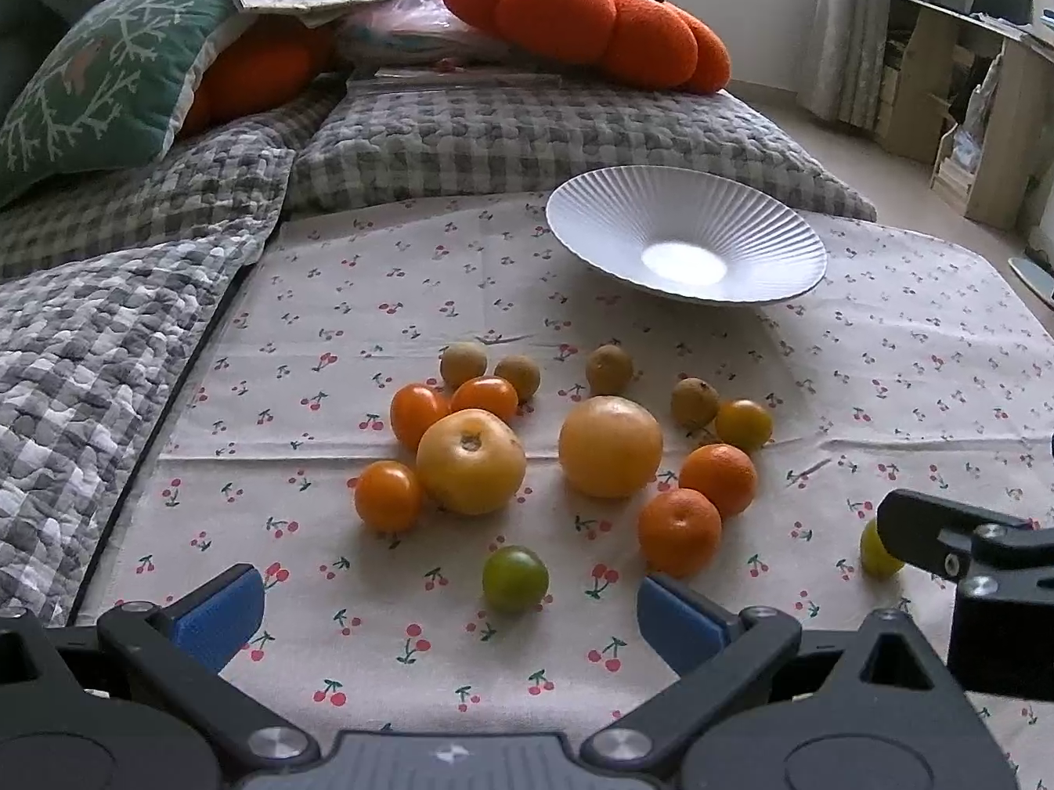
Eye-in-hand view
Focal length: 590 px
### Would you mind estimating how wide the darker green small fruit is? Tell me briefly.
Probably around 1.1 inches.

